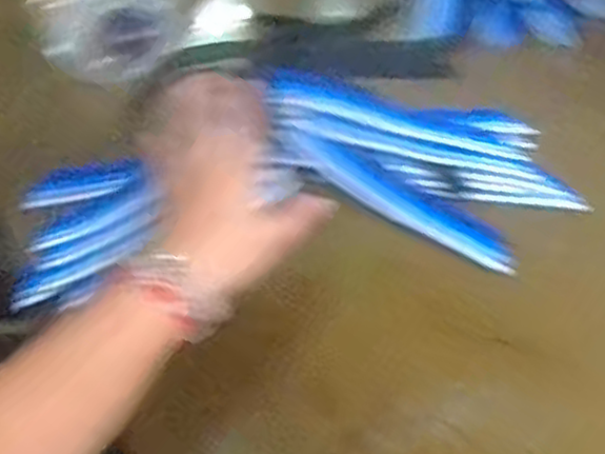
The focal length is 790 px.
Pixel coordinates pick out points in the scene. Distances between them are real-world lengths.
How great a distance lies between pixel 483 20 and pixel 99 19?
36.1 cm

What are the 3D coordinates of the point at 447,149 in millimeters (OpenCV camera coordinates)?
(106, -58, 582)

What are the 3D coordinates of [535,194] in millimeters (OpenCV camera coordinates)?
(166, -24, 571)

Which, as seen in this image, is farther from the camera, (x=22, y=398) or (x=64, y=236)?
(x=64, y=236)

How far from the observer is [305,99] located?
0.56m

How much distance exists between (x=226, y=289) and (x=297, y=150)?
5.37 inches

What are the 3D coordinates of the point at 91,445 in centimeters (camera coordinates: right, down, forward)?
(-10.9, 11.1, 40.4)

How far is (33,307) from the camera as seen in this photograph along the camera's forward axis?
0.52 m

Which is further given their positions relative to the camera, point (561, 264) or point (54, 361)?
point (561, 264)

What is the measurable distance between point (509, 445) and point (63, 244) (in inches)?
12.65

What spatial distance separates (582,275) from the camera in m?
0.63

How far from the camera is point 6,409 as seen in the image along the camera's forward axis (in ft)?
1.21

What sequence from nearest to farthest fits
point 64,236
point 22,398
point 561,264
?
point 22,398 < point 64,236 < point 561,264

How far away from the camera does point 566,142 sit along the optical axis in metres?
0.64

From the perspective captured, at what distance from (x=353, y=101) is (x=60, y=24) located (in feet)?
1.06

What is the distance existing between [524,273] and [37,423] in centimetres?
40.7

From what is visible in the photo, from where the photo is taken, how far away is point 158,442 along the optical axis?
1.430ft

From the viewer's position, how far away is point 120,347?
0.41 metres

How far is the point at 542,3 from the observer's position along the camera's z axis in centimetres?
71.5

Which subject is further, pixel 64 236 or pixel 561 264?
pixel 561 264

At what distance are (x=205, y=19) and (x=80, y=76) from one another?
174 millimetres

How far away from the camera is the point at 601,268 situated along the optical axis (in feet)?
2.04

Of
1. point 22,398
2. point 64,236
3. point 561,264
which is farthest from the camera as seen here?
point 561,264
